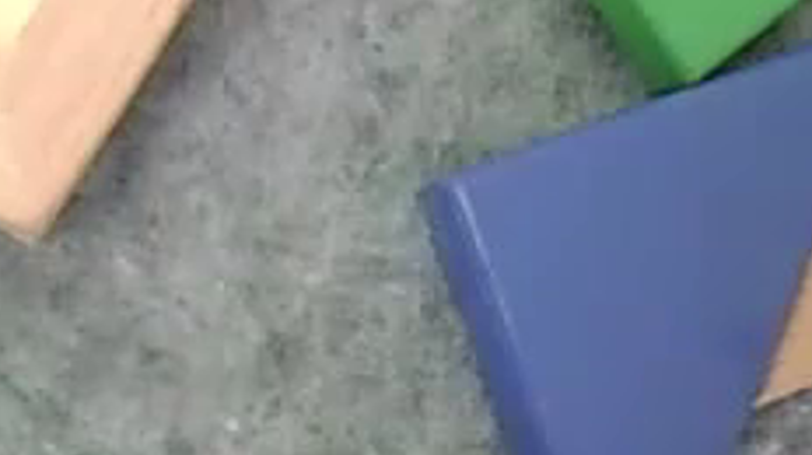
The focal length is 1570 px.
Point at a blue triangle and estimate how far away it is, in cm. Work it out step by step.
Pixel: (624, 260)
Edges: (434, 244), (765, 366)
Size in pixels = sqrt((765 - 434)^2 + (366 - 244)^2) = 353 px
True size ≈ 3.2 cm
Depth = focal length * true size / size in pixels = 1570 * 3.2 / 353 = 14.2 cm
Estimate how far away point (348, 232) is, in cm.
14.2
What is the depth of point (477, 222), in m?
0.135
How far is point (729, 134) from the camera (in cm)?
14.1
